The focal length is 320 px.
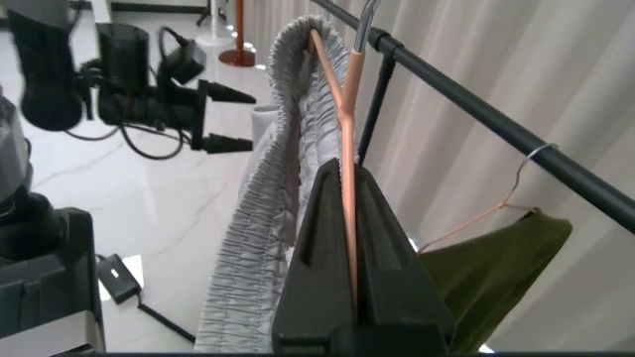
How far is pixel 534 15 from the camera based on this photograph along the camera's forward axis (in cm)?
95.2

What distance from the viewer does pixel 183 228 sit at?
61.79 inches

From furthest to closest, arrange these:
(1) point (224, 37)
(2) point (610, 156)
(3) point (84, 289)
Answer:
(1) point (224, 37) → (2) point (610, 156) → (3) point (84, 289)

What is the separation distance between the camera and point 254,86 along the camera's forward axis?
2.826 metres

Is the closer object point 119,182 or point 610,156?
point 610,156

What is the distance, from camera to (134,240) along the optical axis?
4.823 ft

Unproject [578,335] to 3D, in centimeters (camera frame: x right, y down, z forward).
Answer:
(83.6, 49.7, 99.0)

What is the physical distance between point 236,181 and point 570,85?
1.563 metres

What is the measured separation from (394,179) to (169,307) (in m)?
1.220

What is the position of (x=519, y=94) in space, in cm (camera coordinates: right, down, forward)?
(67.8, -27.6, 104.3)

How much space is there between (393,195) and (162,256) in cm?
117.6

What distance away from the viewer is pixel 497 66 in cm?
109.2

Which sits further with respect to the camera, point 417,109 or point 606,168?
point 417,109

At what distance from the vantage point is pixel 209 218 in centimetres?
164.2

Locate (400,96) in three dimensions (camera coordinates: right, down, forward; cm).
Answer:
(42.4, -40.2, 157.0)

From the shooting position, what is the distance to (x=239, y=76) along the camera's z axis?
9.743ft

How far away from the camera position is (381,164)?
1.839 metres

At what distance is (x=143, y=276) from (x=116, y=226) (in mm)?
331

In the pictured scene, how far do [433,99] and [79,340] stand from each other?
1.351 meters

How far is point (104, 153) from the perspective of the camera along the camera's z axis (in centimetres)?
188.8

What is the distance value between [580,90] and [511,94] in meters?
0.210

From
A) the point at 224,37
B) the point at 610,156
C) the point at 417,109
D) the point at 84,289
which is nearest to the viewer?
the point at 84,289

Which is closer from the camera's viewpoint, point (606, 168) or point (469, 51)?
point (606, 168)
